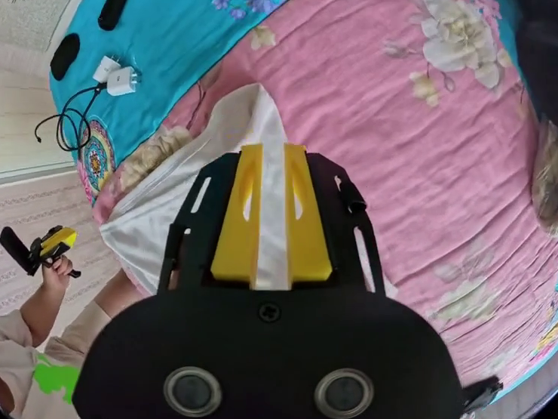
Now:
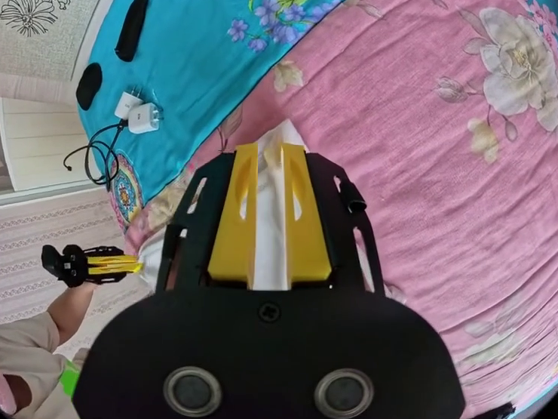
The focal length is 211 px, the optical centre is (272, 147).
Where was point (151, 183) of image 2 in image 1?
[125, 143]
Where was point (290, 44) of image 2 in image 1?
[267, 13]
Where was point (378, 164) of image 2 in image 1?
[336, 106]
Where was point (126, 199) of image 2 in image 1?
[96, 166]
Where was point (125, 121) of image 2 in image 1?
[103, 83]
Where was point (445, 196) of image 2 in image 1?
[394, 133]
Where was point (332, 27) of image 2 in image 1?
[301, 2]
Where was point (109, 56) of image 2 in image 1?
[90, 25]
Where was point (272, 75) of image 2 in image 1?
[250, 37]
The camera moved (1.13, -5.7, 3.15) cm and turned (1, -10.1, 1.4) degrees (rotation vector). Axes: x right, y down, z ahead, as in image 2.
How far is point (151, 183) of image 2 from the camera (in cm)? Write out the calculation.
Match in image 1: (125, 143)
Lens distortion: too large to triangulate
Estimated depth ~ 33.2 cm
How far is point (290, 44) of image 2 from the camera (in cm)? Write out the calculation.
Match in image 1: (267, 13)
Lens distortion: too large to triangulate
Estimated depth ~ 20.3 cm
